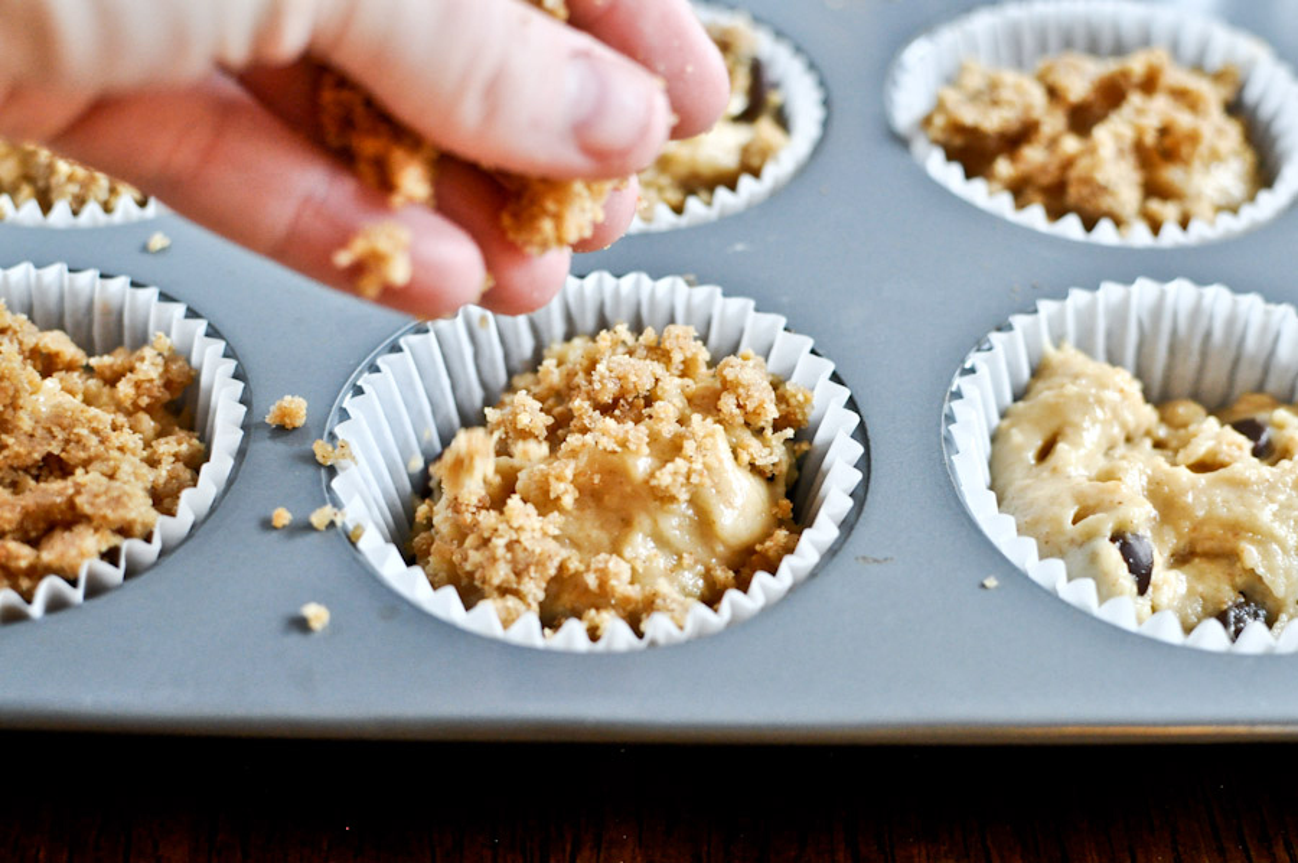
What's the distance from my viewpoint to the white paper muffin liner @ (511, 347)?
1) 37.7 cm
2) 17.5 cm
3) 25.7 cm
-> 3)
